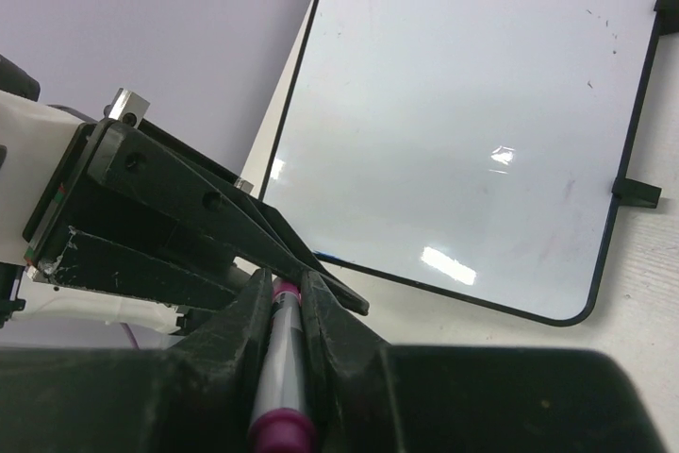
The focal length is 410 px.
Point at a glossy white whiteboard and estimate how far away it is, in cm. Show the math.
Pixel: (445, 164)
Edges: (295, 89), (619, 164)
Span in the image = sqrt((619 - 295)**2 + (164 - 89)**2) = 333 px
Real span ~ 28.7 cm
Depth = focal length * real span / span in the image = 410 * 28.7 / 333 = 35.3 cm
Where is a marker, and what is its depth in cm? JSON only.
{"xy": [281, 427], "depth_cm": 6.6}
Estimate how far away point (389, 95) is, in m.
0.38
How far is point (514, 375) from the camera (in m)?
0.03
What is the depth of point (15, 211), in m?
0.15
